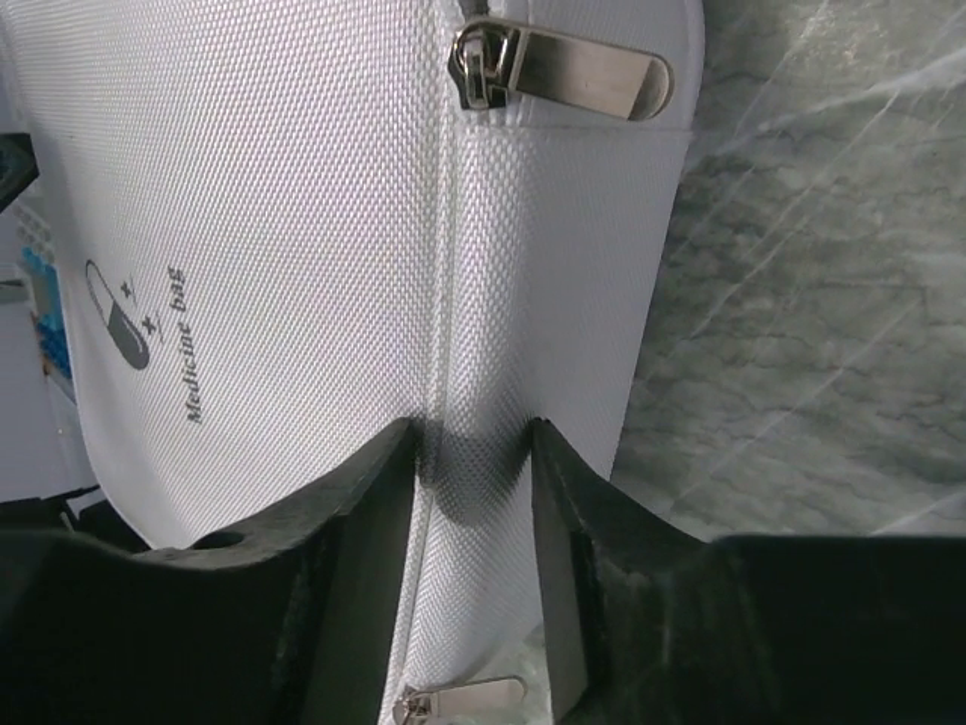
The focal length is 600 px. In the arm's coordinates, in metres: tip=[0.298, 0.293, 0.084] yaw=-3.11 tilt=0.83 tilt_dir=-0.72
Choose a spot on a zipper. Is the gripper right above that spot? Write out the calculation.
Zipper: at (498, 56)
Spot straight below the gripper: (473, 433)
Gap right in the picture: about 0.025 m
Gap up in the picture: about 0.081 m
Picture right, in the arm's axes = (cos(yaw), sin(yaw)) = (cos(-3.11), sin(-3.11)) = (-1.000, -0.032)
Picture up, in the arm's axes = (-sin(yaw), cos(yaw)) = (0.032, -1.000)
Move = gap right * picture right + gap up * picture up = 0.025 * (-1.000, -0.032) + 0.081 * (0.032, -1.000) = (-0.022, -0.082) m
New position = tip + move = (0.298, 0.293) + (-0.022, -0.082) = (0.276, 0.211) m
Length of the move = sqrt((-0.022)^2 + (-0.082)^2) = 0.085 m
Lined up (within 0.02 m)? 0.085 >= 0.02, so no
